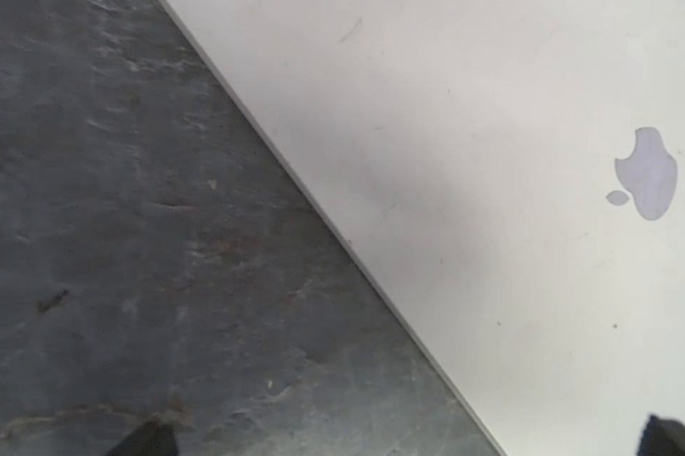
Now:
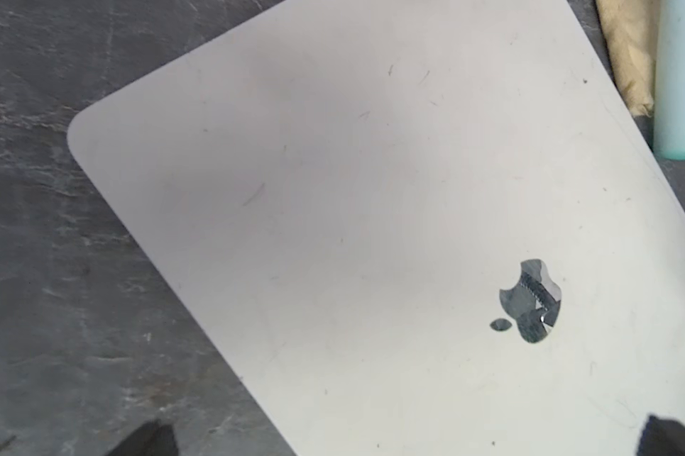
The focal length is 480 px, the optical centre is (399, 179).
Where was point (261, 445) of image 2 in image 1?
[348, 313]
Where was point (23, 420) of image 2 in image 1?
[74, 273]
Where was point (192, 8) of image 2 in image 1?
out of view
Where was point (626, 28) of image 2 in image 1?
out of view
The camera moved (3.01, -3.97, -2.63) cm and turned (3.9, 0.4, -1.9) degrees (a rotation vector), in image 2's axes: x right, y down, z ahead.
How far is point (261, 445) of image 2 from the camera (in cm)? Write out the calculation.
Same point in image 1: (348, 313)
Lens distortion: small, but non-square pixels can throw off triangulation
Estimated depth: about 16.5 cm
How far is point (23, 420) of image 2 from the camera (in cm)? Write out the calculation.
Same point in image 1: (74, 273)
Lens distortion: small, but non-square pixels can throw off triangulation
Estimated depth: about 14.0 cm
